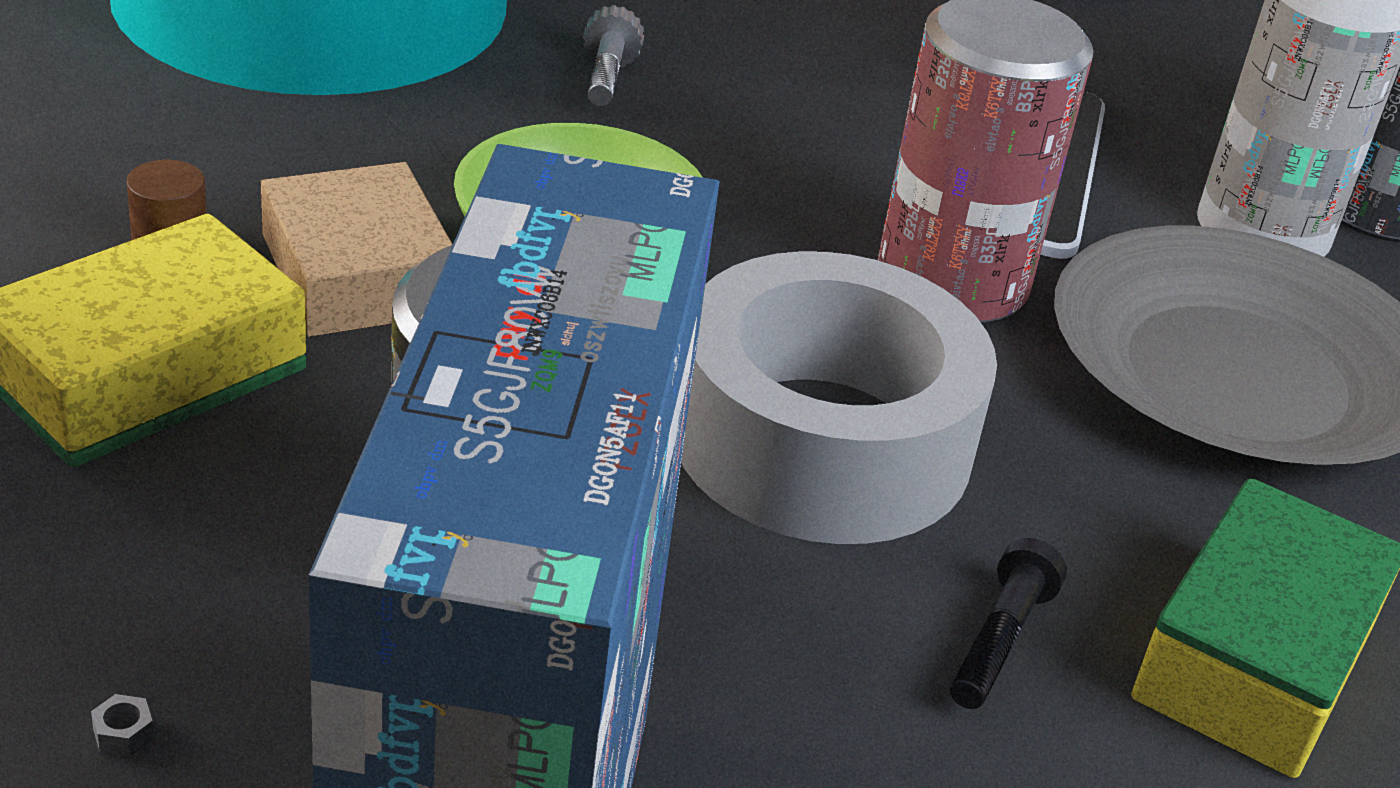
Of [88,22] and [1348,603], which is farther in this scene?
[88,22]

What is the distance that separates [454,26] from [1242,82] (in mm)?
361

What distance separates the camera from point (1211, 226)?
869 millimetres

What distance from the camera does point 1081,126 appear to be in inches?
36.29

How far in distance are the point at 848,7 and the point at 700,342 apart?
0.39 m

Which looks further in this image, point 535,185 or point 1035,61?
point 1035,61

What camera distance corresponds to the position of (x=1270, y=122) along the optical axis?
824 millimetres

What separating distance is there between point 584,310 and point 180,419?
0.31 m

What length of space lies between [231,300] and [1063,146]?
12.80 inches

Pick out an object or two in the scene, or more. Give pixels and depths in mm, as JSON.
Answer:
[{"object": "sponge", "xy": [146, 337], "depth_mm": 667}, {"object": "box", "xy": [518, 493], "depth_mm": 378}]

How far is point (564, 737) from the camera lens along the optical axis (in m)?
0.37

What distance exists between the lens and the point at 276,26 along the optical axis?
85.7 cm

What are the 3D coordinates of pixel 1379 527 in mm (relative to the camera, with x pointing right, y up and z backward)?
(256, -50, -719)

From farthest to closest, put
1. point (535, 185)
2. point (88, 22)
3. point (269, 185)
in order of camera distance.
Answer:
1. point (88, 22)
2. point (269, 185)
3. point (535, 185)

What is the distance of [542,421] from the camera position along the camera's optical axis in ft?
1.30

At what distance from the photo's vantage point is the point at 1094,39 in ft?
3.33

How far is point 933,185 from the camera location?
757 mm

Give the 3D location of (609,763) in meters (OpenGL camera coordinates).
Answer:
(-0.020, -0.083, -0.429)
